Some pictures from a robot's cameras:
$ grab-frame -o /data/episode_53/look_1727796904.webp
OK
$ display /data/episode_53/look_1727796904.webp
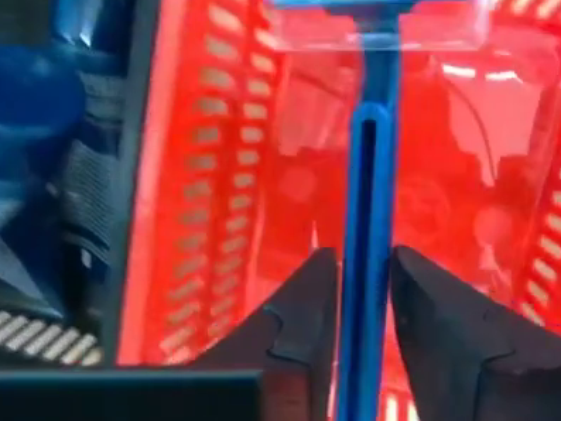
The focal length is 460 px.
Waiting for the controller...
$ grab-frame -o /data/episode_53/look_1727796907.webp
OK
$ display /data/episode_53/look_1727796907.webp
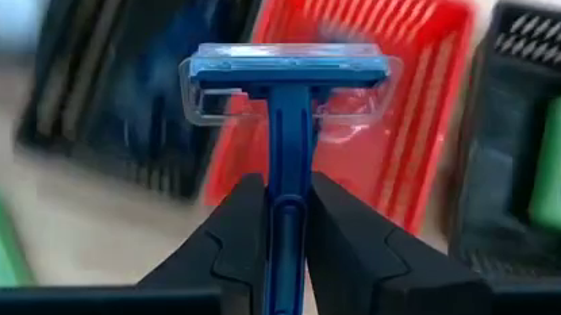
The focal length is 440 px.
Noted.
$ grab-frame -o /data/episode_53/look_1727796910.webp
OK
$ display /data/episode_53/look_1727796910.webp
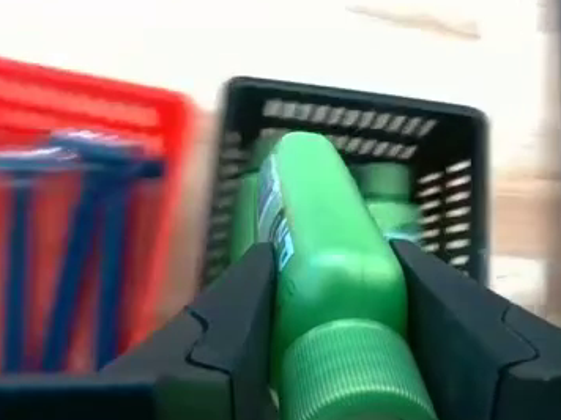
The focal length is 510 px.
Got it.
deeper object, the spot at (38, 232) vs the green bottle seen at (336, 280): The spot at (38, 232)
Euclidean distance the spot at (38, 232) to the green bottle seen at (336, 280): 198 millimeters
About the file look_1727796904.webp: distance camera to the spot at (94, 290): 175 millimeters
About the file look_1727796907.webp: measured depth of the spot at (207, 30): 291 millimeters
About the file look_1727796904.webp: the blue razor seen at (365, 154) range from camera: 96 millimeters
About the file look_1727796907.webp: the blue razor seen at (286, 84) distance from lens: 96 millimeters
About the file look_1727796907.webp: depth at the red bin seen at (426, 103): 266 millimeters
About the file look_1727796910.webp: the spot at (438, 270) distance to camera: 90 millimeters
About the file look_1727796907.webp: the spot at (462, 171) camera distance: 266 millimeters
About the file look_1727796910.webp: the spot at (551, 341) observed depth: 65 millimeters
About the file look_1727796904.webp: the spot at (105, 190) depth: 157 millimeters
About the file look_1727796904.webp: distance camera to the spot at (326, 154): 149 millimeters
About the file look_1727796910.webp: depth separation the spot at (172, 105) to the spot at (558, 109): 73 millimeters
